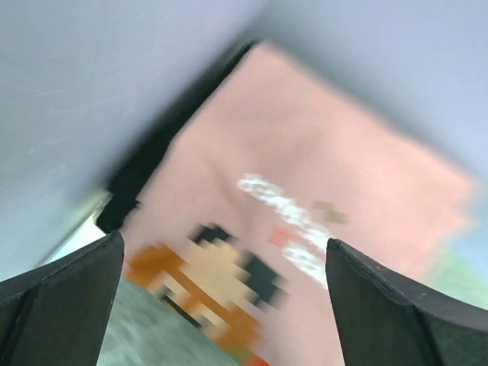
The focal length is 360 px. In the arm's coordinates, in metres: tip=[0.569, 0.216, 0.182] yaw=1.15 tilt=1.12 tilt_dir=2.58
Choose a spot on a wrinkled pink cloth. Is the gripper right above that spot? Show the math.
Wrinkled pink cloth: pixel (281, 162)
Going straight down, the gripper lands at: (186, 258)
Error right in the picture ≈ 0.065 m
Error up in the picture ≈ 0.072 m
Picture right, in the arm's axes = (cos(yaw), sin(yaw)) = (cos(1.15), sin(1.15)) = (0.408, 0.913)
Picture up, in the arm's axes = (-sin(yaw), cos(yaw)) = (-0.913, 0.408)
Move = error right · picture right + error up · picture up = 0.065 · (0.408, 0.913) + 0.072 · (-0.913, 0.408) = (-0.039, 0.089) m
Goal = tip + move = (0.569, 0.216) + (-0.039, 0.089) = (0.530, 0.305) m
Length of the move = √((-0.039)² + 0.089²) = 0.097 m
Lined up (within 0.02 m)? 0.097 ≥ 0.02, so no
